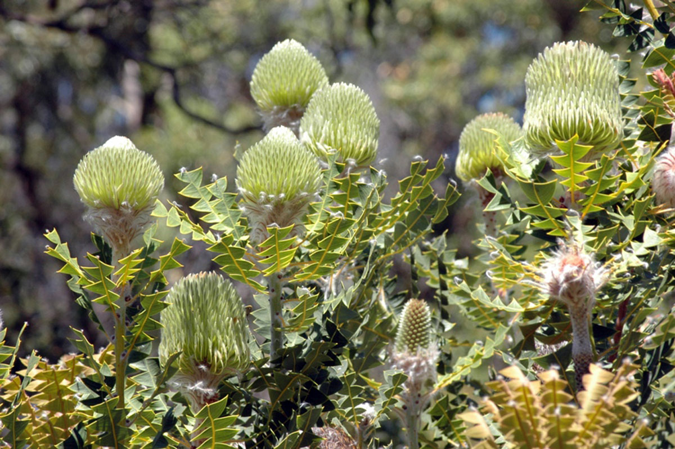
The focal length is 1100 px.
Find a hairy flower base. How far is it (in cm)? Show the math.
Location: (276, 217)
Endpoints: (248, 222), (306, 211)
Apparent size = sqrt((306 - 248)^2 + (222 - 211)^2) = 59 px
Actual size ≈ 5.3 cm
Depth = focal length * actual size / apparent size = 1100 * 5.3 / 59 = 98.8 cm
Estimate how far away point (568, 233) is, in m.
0.948
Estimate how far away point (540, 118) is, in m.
0.992
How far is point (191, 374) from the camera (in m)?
0.972
